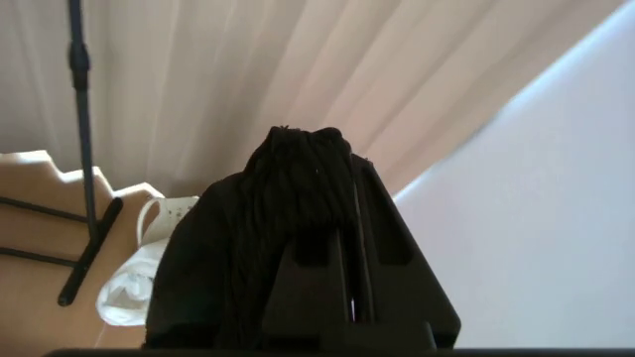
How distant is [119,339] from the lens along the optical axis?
3.411 ft

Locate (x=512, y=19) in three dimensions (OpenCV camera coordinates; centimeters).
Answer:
(46.0, -37.5, 75.5)

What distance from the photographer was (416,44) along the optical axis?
2.634ft

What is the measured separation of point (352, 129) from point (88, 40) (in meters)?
0.772

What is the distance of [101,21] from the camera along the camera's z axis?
80.8 cm

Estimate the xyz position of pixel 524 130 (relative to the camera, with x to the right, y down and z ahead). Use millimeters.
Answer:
(553, -130, 858)

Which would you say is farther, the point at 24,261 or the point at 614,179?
the point at 24,261

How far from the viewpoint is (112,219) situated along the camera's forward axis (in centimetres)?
122.7

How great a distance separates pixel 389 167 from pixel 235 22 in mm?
692

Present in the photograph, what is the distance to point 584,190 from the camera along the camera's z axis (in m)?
0.686

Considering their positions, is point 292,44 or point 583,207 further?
point 292,44

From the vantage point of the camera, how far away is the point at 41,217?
1.132 metres

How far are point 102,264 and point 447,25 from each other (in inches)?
51.84

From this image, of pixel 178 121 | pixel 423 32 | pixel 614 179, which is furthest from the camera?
pixel 178 121

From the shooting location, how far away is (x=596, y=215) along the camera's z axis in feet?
2.139

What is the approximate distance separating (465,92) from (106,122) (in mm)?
1140

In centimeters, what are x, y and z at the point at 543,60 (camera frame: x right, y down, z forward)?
(58.2, -30.4, 82.6)

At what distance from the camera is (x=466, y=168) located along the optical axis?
0.999m

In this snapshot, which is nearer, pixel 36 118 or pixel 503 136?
pixel 503 136

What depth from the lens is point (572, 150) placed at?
28.78 inches

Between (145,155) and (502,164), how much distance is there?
3.979 ft

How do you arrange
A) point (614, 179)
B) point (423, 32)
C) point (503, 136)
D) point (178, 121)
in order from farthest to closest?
point (178, 121) > point (503, 136) > point (423, 32) > point (614, 179)

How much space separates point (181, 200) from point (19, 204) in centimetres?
60.3
